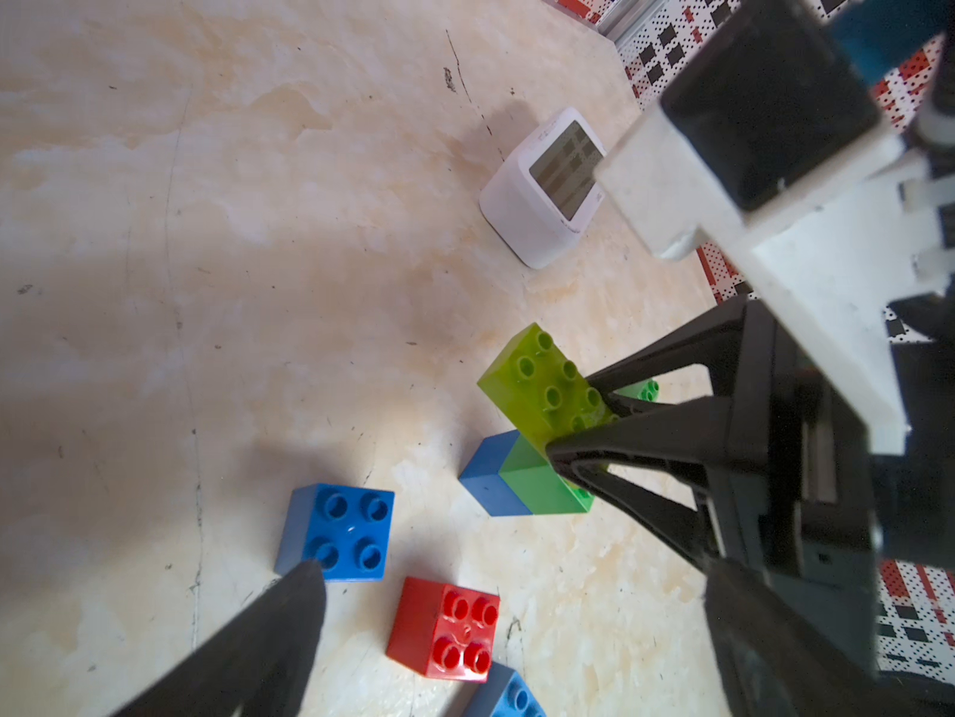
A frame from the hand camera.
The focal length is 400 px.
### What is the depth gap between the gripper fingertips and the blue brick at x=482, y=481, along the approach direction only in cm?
10.6

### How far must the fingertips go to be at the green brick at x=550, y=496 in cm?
10.1

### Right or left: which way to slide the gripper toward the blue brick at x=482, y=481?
left

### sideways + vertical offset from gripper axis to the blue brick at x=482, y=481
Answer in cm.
1.7 left; 7.1 down

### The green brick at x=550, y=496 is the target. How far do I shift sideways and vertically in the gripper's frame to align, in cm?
1.8 right; 5.7 down

